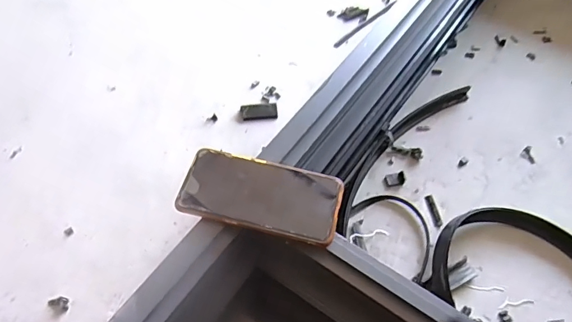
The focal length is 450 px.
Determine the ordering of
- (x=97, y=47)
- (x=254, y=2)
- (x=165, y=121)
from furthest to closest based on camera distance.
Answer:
1. (x=254, y=2)
2. (x=97, y=47)
3. (x=165, y=121)

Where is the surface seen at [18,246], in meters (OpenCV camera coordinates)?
(-0.395, 0.126, 0.665)

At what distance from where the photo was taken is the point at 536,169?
0.776 meters

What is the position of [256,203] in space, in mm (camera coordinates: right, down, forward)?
(-29, 42, 446)

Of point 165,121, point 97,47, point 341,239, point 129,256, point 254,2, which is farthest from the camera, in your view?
point 254,2

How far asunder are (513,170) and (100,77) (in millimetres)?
770

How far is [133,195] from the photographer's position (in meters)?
0.723

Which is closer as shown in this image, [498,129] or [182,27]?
[498,129]

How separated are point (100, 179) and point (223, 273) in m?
0.372

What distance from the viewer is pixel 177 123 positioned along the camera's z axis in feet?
2.641

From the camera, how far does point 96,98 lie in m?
0.824

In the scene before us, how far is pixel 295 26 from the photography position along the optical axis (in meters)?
0.985

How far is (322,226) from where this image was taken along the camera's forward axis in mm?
432

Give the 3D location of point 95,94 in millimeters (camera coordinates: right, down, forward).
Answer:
(-351, -123, 830)

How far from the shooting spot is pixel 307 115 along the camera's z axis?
0.525 m

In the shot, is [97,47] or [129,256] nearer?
[129,256]

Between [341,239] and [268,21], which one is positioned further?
[268,21]

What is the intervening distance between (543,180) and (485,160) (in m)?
0.097

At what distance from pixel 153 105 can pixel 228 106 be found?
5.41 inches

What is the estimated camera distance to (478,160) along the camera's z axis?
0.785 meters

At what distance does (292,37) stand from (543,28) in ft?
1.820

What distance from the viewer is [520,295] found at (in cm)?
67.7

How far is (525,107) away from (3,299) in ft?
3.038
